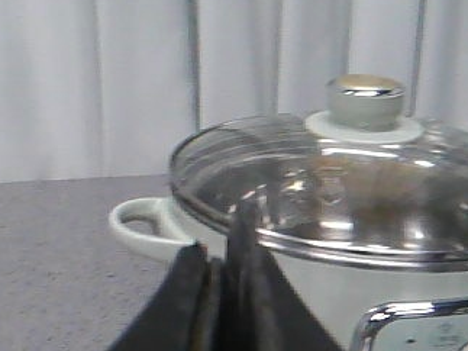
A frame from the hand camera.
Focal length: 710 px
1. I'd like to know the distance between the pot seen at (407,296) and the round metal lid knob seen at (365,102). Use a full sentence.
The pot seen at (407,296) and the round metal lid knob seen at (365,102) sit about 4.8 inches from each other.
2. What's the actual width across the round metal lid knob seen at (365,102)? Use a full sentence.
The estimated width of the round metal lid knob seen at (365,102) is 1.7 inches.
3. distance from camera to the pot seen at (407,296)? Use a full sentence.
The pot seen at (407,296) lies at roughly 12.8 inches from the camera.
